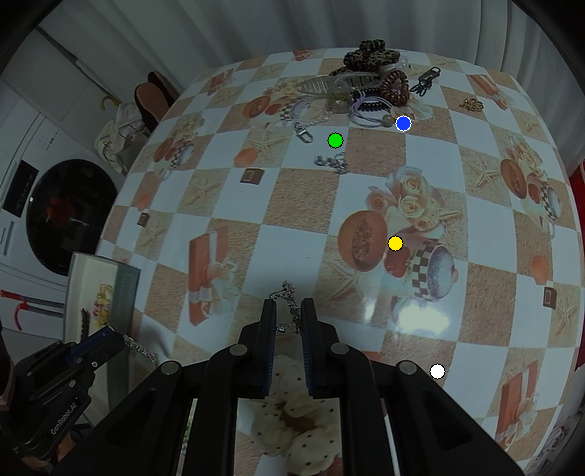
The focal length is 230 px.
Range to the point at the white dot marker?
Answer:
12.9 centimeters.
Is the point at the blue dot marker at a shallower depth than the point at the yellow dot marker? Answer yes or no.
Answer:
No
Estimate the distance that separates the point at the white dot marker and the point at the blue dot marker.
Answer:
25.3 centimeters or so.
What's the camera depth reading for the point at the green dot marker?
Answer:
It's about 22.2 centimeters away.
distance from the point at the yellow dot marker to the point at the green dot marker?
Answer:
Looks like 13.0 centimeters.
